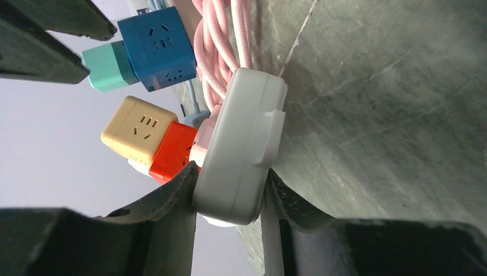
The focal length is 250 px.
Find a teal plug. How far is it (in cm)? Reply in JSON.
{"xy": [105, 58], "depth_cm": 23.2}
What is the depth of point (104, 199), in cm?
58.3
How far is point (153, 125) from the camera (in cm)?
24.7
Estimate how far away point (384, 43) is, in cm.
10.1
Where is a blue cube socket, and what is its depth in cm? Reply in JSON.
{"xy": [156, 40], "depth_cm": 23.3}
